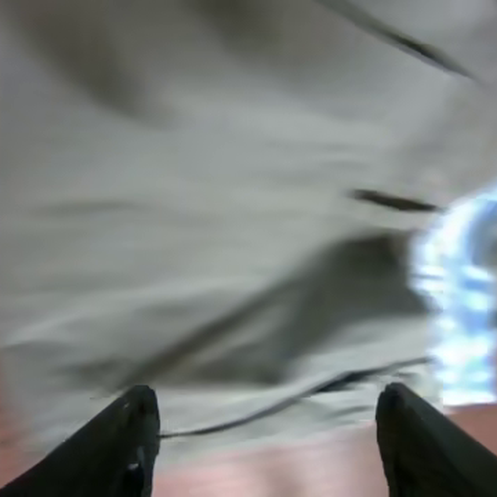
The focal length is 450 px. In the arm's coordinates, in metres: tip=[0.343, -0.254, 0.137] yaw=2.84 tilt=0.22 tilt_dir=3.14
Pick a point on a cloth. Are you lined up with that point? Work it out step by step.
Cloth: pixel (158, 135)
Where the gripper would land: (208, 208)
Error right in the image ≈ -0.022 m
Error up in the image ≈ 0.036 m
Image right, in the arm's axes = (cos(yaw), sin(yaw)) = (cos(2.84), sin(2.84)) = (-0.955, 0.297)
Image up, in the arm's axes = (-sin(yaw), cos(yaw)) = (-0.297, -0.955)
Move = error right * image right + error up * image up = -0.022 * (-0.955, 0.297) + 0.036 * (-0.297, -0.955) = (0.010, -0.041) m
New position = tip + move = (0.343, -0.254) + (0.010, -0.041) = (0.353, -0.295) m
Length of the move = sqrt(0.010^2 + (-0.041)^2) = 0.042 m
Lined up (within 0.02 m)? 0.042 >= 0.02, so no
